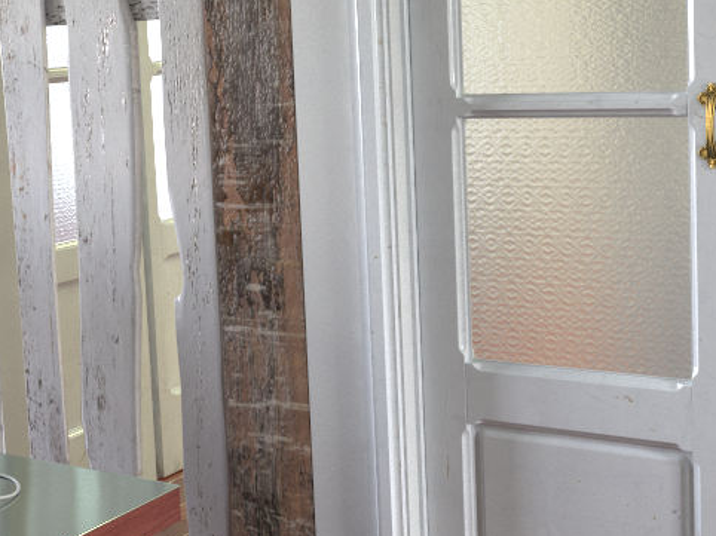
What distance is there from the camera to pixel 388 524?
7.23 feet

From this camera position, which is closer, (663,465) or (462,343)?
(663,465)

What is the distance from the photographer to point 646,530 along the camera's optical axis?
2.06 metres

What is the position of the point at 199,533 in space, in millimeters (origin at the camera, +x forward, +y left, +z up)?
(2508, 298, -497)

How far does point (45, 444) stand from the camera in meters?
2.68

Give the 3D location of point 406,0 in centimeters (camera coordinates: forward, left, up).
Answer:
(209, -8, 43)

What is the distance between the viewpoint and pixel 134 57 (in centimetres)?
240

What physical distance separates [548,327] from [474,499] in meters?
0.33

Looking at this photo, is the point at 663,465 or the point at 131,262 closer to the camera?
the point at 663,465

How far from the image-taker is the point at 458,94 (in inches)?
82.1

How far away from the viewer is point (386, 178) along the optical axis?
210 centimetres

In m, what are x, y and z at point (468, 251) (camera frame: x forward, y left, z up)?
(2.14, -0.18, 0.03)

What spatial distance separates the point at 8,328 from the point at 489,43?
1.56 m

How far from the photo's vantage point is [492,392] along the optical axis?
214 cm

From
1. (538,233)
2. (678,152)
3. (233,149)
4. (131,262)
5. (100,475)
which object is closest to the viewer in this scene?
(100,475)

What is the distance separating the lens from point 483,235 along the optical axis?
212 centimetres

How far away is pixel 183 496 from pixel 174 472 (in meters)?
0.21

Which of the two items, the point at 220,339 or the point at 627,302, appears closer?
the point at 627,302

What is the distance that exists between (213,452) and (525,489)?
0.62m

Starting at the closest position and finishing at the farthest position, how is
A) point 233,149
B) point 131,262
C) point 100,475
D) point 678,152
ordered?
point 100,475 → point 678,152 → point 233,149 → point 131,262

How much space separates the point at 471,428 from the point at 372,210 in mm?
399

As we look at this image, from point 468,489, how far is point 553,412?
22 centimetres

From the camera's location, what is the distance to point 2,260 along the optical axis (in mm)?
3080
